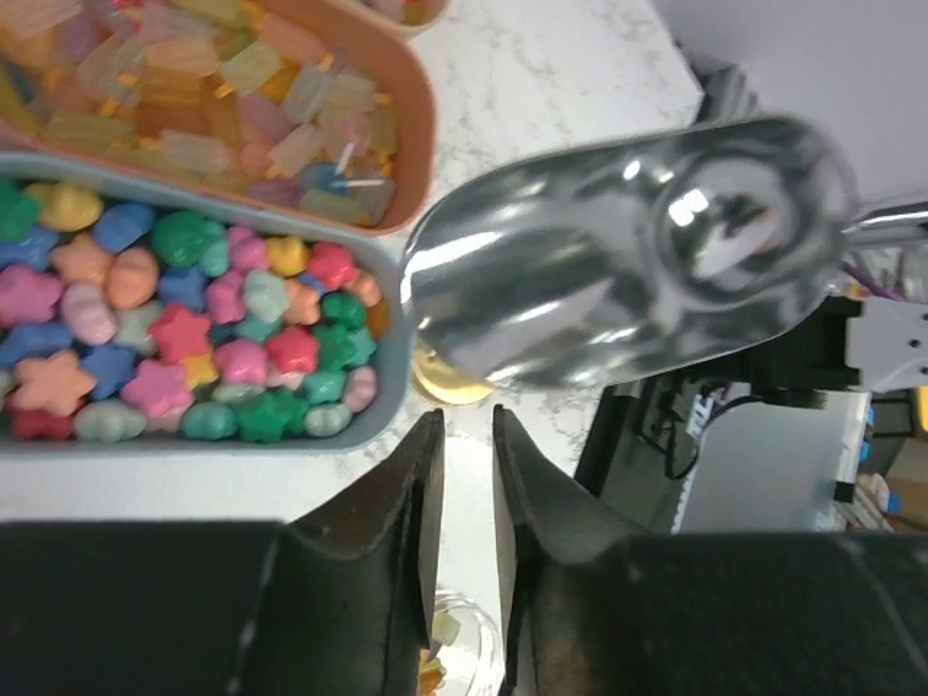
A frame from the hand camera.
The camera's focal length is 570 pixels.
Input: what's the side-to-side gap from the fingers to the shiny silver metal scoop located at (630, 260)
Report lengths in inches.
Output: right 1.4
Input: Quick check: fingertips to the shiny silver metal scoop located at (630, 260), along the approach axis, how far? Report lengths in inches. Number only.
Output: 0.6
